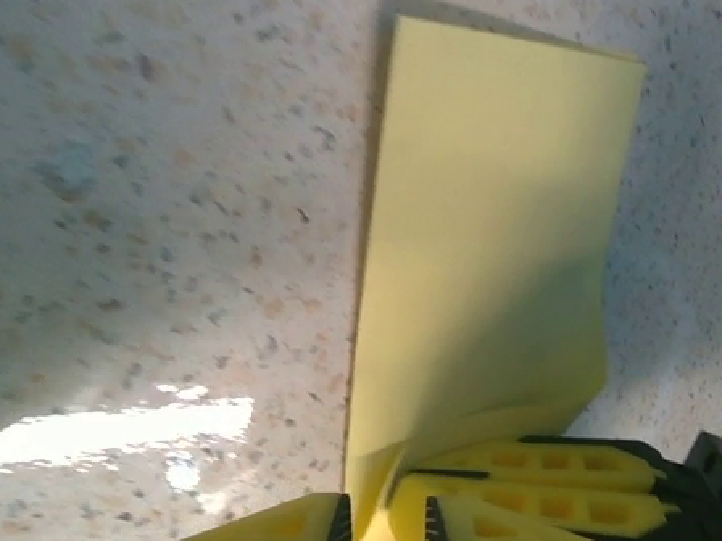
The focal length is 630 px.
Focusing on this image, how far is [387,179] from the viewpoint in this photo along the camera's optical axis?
5.26 inches

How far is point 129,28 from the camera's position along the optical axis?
9.6 cm

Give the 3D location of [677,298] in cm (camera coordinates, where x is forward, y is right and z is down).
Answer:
(23.3, 12.0, 1.1)

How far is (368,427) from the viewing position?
0.151 metres

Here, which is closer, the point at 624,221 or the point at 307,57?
the point at 307,57

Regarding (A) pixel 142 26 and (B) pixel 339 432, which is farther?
(B) pixel 339 432

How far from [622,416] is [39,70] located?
220 millimetres

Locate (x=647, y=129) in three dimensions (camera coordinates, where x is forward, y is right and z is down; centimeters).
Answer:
(18.8, 8.7, -4.3)

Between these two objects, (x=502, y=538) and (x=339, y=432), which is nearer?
(x=502, y=538)

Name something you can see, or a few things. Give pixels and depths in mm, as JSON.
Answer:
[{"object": "paper", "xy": [495, 229], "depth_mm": 159}]

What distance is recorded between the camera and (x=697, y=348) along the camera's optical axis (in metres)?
0.259

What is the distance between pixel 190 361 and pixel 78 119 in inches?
1.84

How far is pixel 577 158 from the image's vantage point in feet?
0.563

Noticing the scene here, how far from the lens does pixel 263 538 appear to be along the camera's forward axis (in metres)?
0.073

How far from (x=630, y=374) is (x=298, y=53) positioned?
0.583ft

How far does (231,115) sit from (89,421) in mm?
58

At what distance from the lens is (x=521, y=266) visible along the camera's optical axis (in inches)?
6.68

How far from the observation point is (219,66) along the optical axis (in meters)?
0.106
